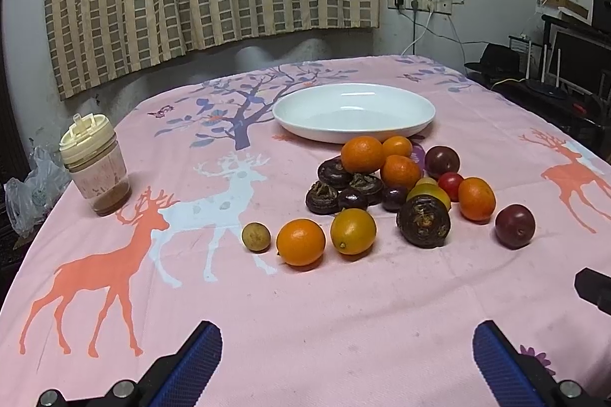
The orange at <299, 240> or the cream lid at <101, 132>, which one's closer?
The orange is nearer.
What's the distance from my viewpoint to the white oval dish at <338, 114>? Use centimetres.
49.6 centimetres from the camera.
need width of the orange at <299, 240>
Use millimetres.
Best guess: 38 millimetres.
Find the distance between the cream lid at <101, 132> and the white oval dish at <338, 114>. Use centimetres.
~37.3 centimetres
